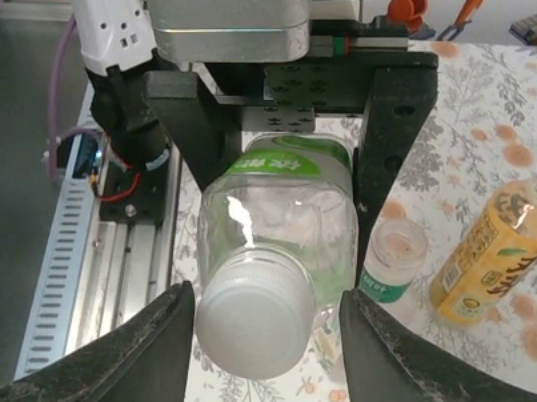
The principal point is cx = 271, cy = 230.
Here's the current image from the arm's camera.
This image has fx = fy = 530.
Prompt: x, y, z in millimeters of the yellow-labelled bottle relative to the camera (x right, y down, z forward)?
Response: 191, -8, 393

